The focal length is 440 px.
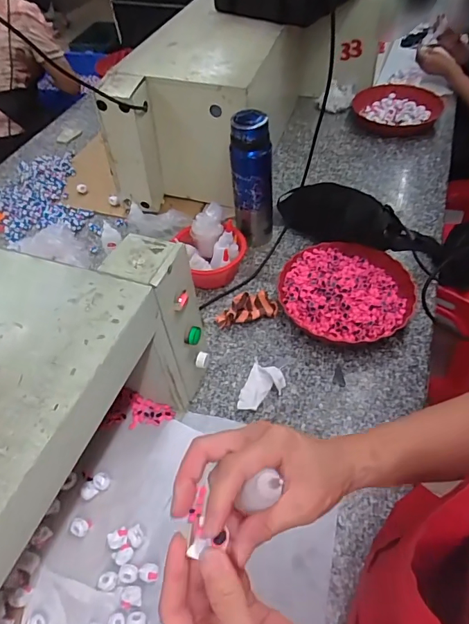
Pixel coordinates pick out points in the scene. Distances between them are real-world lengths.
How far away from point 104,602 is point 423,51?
5.555ft

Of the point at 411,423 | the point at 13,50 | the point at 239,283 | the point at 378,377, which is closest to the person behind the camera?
the point at 411,423

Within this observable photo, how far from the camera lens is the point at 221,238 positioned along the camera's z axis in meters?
0.873

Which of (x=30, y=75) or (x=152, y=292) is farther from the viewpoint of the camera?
(x=30, y=75)

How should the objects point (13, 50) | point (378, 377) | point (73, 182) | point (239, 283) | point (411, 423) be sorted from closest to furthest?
point (411, 423)
point (378, 377)
point (239, 283)
point (73, 182)
point (13, 50)

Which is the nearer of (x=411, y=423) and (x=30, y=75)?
(x=411, y=423)

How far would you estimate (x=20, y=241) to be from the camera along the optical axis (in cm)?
101.2

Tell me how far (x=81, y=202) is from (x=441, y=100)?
1079 mm

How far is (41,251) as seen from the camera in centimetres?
88.6

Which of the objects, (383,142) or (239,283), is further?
(383,142)

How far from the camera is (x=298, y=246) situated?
0.967 m

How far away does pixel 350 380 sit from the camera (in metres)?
0.745

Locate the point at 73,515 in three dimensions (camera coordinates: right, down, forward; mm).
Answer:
(-225, 283, 613)

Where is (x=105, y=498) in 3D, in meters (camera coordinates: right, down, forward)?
(-0.184, 0.266, 0.627)

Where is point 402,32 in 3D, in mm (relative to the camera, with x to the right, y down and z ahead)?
(596, -997, 1561)

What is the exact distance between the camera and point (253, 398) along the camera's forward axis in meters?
0.728

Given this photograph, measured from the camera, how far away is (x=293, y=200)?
0.994m

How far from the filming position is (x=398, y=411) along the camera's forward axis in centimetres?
70.5

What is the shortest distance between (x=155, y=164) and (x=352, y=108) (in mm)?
659

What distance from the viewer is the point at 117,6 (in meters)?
1.693

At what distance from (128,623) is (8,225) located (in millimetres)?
909

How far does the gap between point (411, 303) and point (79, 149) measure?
102.4 centimetres

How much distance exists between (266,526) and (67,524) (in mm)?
439
